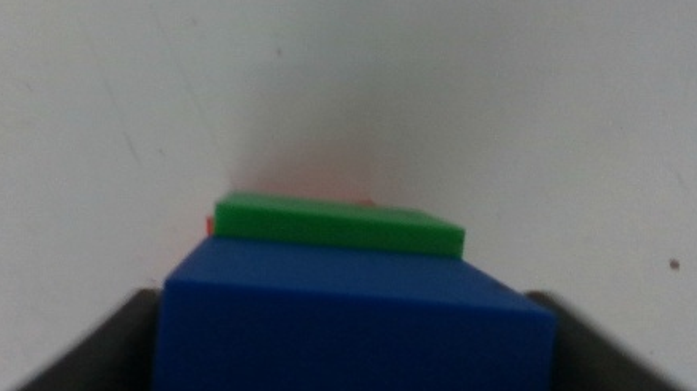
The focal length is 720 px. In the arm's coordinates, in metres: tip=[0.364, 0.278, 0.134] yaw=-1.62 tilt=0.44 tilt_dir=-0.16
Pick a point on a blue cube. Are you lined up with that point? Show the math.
Blue cube: pixel (333, 344)
Going straight down, the gripper lands at: (328, 353)
Offset right in the image ≈ 0.001 m
Offset up in the image ≈ 0.001 m
Image right, in the arm's axes = (cos(yaw), sin(yaw)) = (cos(-1.62), sin(-1.62)) = (-0.049, -0.999)
Image up, in the arm's axes = (-sin(yaw), cos(yaw)) = (0.999, -0.049)
Move = offset right × image right + offset up × image up = 0.001 × (-0.049, -0.999) + 0.001 × (0.999, -0.049) = (0.001, -0.001) m
New position = tip + move = (0.364, 0.278) + (0.001, -0.001) = (0.365, 0.277) m
Distance to move = √(0.001² + (-0.001)²) = 0.001 m
Lined up (within 0.02 m)? 0.001 < 0.02, so yes
